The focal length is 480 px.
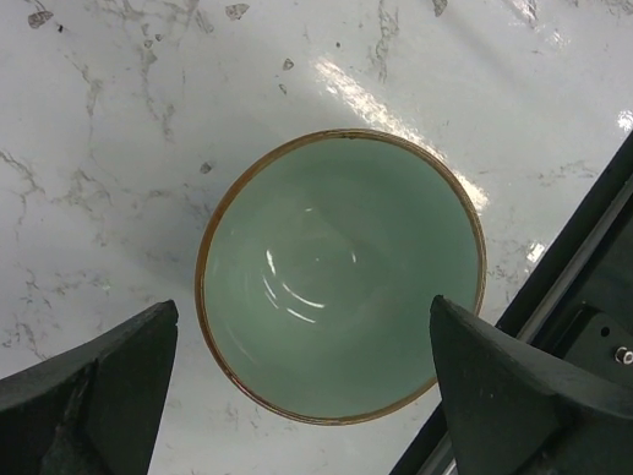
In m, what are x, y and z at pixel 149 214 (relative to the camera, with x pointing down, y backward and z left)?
(-0.011, -0.228, 0.080)

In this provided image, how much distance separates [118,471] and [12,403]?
38mm

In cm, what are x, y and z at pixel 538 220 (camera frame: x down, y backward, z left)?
(-1.0, -28.1, -12.9)

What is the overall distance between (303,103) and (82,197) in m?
0.114

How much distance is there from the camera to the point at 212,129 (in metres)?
0.230

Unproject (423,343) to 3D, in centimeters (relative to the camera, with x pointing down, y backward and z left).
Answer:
(4.8, -21.5, -4.8)

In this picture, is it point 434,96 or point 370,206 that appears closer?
point 370,206

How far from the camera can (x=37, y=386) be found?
3.20 inches

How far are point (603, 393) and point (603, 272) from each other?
0.831 ft

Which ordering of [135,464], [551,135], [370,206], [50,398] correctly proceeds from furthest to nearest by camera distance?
[551,135], [370,206], [135,464], [50,398]

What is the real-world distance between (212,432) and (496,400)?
19.2 centimetres

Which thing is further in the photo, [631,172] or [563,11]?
[631,172]

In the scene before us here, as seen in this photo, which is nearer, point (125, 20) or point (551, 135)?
point (125, 20)

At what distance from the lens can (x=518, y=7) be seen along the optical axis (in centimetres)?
26.0

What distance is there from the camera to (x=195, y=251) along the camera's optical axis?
23.5 centimetres

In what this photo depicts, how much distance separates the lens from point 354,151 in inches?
7.60

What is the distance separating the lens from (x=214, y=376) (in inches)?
9.68

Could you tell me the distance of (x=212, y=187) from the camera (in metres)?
0.234

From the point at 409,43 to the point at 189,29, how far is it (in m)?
0.109

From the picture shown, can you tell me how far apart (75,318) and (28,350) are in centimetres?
2.6

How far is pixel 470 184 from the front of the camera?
0.267m

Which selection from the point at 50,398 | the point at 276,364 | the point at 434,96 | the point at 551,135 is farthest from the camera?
the point at 551,135

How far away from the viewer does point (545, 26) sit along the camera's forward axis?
10.45 inches
